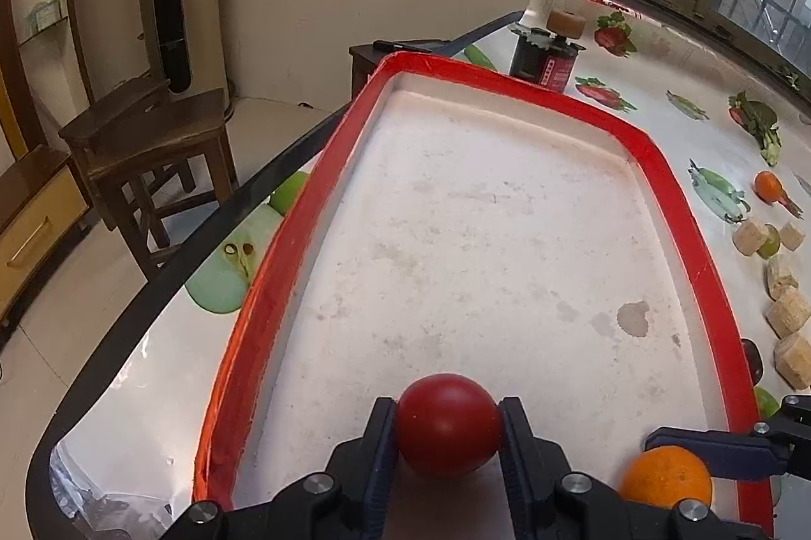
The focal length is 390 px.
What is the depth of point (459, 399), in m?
0.109
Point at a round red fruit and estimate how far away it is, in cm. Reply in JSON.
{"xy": [447, 426], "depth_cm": 10.4}
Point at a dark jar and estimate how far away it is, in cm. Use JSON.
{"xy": [543, 60], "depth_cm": 29.5}
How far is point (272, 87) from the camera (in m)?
1.612
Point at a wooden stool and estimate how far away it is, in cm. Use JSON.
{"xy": [147, 145], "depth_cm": 65.9}
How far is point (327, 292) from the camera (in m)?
0.154
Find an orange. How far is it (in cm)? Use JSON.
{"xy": [665, 476], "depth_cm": 10.9}
